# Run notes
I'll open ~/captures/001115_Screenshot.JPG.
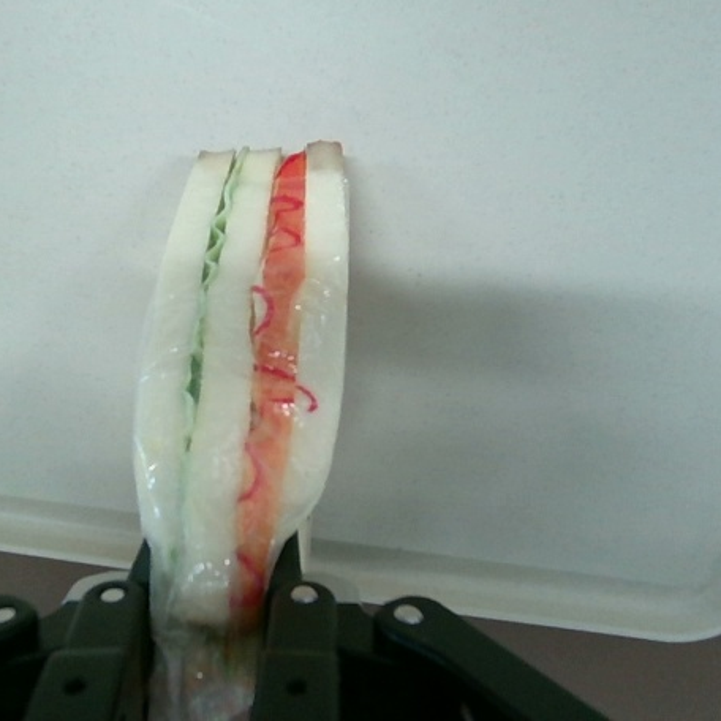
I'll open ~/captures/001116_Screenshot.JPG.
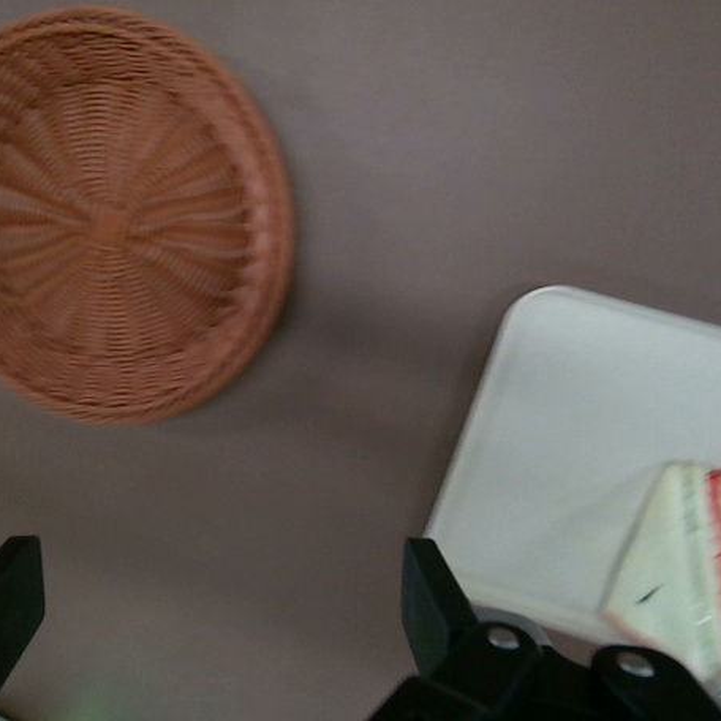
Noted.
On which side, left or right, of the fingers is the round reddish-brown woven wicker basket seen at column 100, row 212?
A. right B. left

B. left

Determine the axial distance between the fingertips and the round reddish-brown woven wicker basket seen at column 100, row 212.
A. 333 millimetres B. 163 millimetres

A. 333 millimetres

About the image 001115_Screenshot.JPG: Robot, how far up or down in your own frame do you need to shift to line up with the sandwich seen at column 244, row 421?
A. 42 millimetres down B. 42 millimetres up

B. 42 millimetres up

